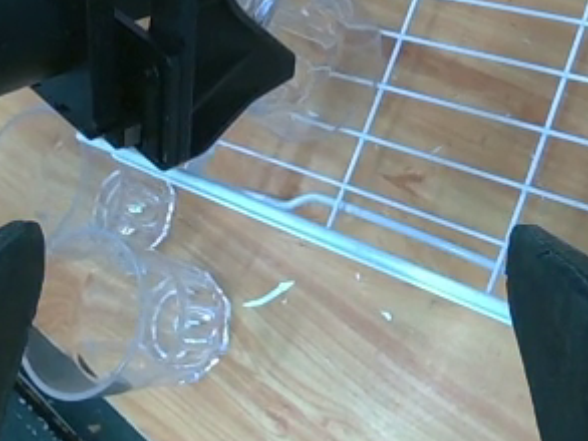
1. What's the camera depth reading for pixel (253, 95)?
0.318 m
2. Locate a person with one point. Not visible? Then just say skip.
skip
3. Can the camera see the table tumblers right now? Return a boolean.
true
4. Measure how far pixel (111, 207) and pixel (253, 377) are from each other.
0.140 m
